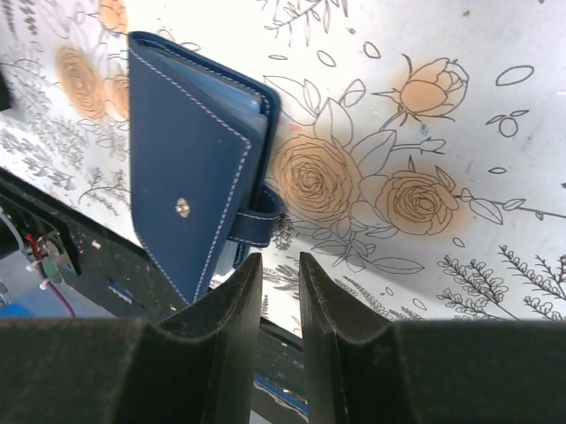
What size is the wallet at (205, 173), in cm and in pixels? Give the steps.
True size ≈ 10.0 cm
Edge pixels: (203, 56), (207, 286)
Size in pixels = √((207 − 203)² + (286 − 56)²) = 230 px
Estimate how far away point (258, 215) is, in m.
0.144
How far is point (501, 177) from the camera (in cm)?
10.5
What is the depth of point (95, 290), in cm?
36.6
